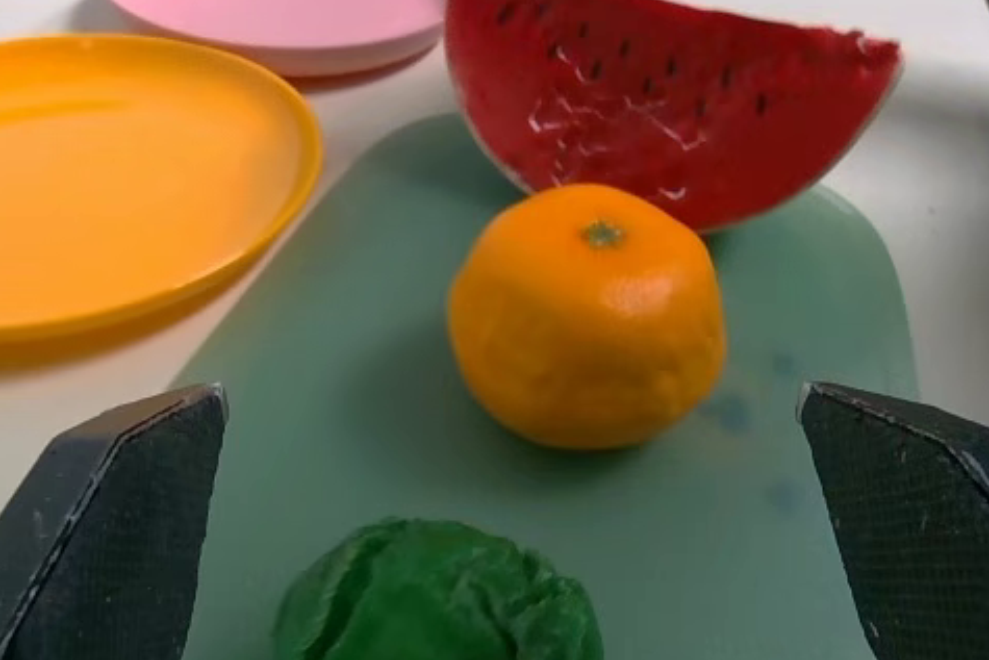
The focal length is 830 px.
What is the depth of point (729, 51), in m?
0.27
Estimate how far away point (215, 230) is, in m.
0.28
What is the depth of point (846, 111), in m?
0.26
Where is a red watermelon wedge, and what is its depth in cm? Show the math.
Position in the image: (711, 113)
Edge pixels: (449, 57), (847, 146)
Size in the image = sqrt((847 - 449)^2 + (146 - 57)^2) = 408 px
Real size ≈ 13.8 cm
Distance from the camera = focal length * real size / size in the image = 830 * 13.8 / 408 = 28.1 cm
